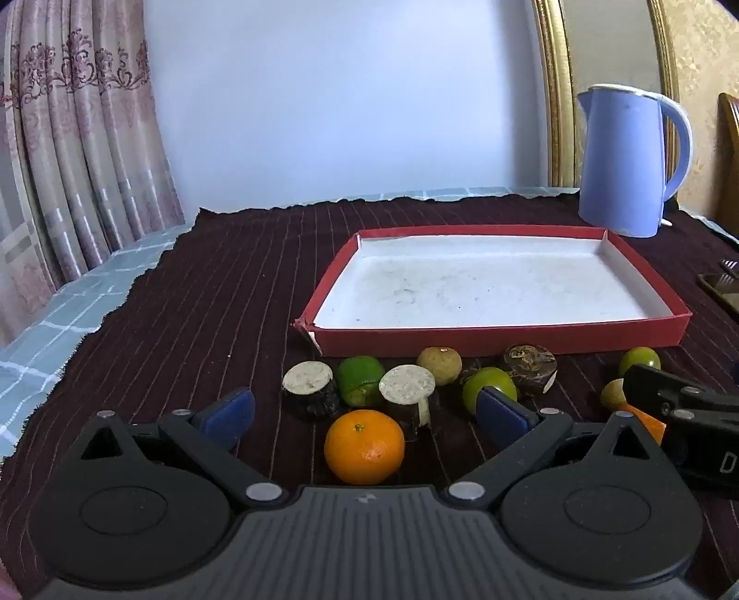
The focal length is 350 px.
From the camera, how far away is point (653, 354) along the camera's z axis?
0.573 feet

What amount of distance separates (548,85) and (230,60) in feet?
2.973

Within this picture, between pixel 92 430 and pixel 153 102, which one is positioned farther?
pixel 153 102

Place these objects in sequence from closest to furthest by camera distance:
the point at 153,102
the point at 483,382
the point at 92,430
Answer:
the point at 92,430 → the point at 483,382 → the point at 153,102

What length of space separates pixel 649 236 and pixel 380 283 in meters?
0.440

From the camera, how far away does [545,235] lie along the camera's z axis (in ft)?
1.201

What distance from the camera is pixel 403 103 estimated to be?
81.4 centimetres

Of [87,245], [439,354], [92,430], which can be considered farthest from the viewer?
[87,245]

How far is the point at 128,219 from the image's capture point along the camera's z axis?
36.65 inches

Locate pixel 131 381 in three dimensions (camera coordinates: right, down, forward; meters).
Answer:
(-0.220, 0.070, 0.264)

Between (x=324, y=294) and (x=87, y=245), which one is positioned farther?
(x=87, y=245)

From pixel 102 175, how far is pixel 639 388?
1196 millimetres

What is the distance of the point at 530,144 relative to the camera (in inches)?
31.18

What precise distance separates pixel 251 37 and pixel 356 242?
2.919 feet

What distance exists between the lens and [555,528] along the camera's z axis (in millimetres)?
44

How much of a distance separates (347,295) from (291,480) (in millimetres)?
202

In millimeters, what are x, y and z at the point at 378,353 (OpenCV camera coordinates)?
(9, 33, 252)

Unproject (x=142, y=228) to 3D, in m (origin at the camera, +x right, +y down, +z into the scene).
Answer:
(-0.789, -0.279, 1.014)

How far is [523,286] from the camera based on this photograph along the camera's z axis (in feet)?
1.049

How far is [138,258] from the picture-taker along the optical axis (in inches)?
24.28

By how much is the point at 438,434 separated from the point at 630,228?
0.461m

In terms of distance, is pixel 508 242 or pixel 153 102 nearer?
pixel 508 242

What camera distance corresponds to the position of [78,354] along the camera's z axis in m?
0.308
